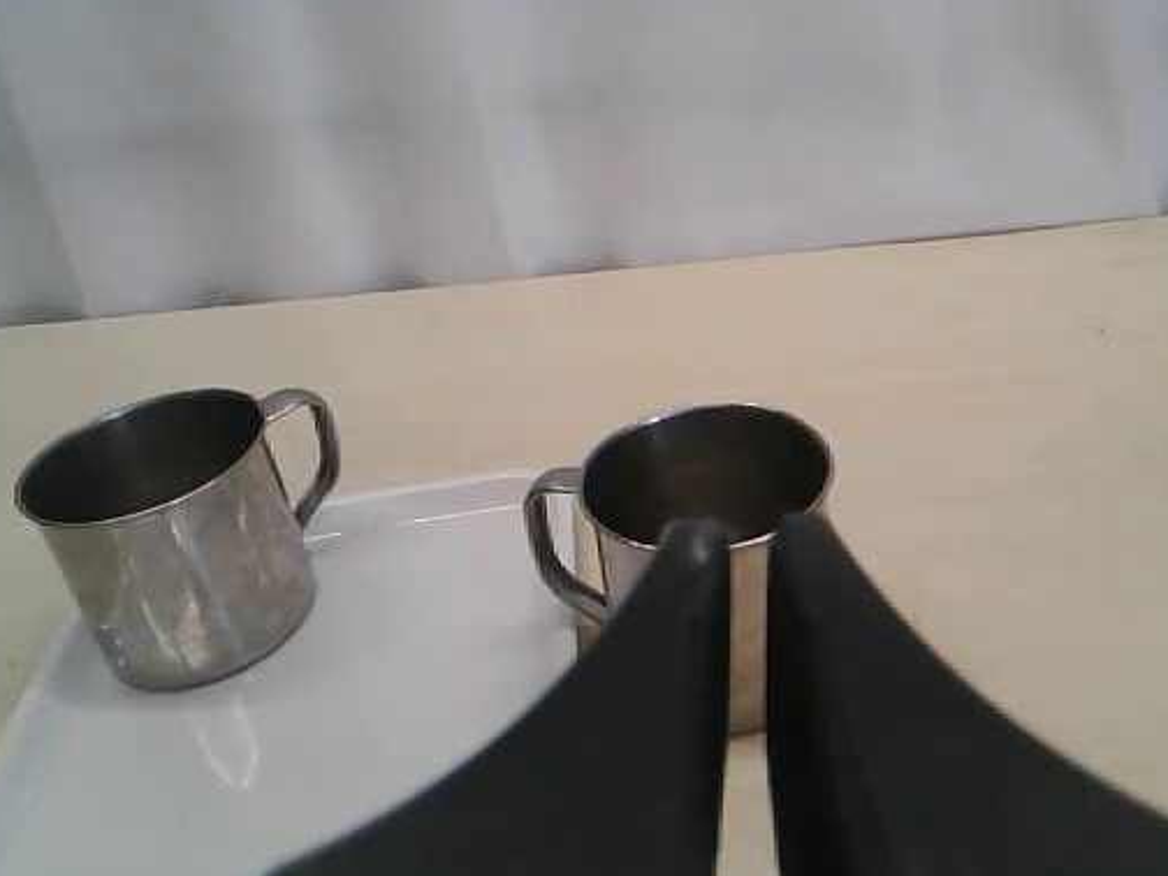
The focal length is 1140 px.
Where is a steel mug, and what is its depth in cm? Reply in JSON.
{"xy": [172, 529], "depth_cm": 39.7}
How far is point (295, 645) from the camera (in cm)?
43.7
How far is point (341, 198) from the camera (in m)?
0.689
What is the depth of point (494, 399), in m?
0.587
